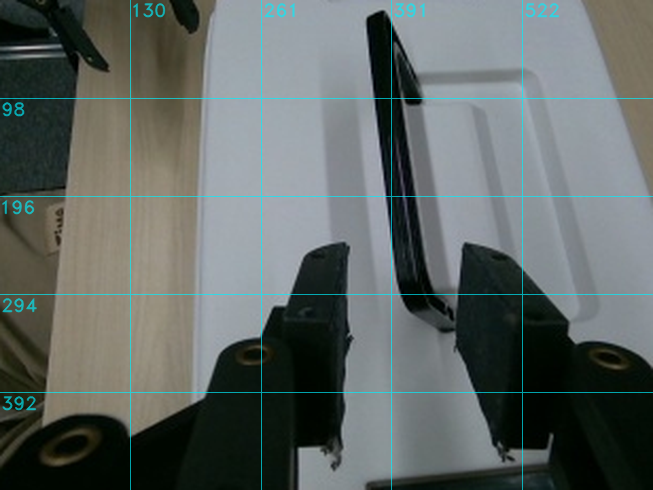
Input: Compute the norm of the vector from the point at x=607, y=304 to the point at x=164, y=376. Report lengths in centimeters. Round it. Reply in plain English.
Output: The distance is about 25 cm.
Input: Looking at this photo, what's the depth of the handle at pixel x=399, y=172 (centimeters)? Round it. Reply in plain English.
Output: Roughly 14 cm.
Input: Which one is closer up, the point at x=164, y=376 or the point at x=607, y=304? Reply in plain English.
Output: Looks like the point at x=607, y=304.
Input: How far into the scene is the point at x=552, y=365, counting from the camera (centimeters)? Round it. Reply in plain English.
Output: The point at x=552, y=365 sits about 7 cm away.
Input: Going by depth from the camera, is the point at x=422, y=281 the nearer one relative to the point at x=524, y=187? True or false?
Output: True.
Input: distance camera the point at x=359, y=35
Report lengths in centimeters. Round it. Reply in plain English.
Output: 21 cm from the camera.
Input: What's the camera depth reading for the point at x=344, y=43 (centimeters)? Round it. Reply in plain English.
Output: Close to 21 cm.
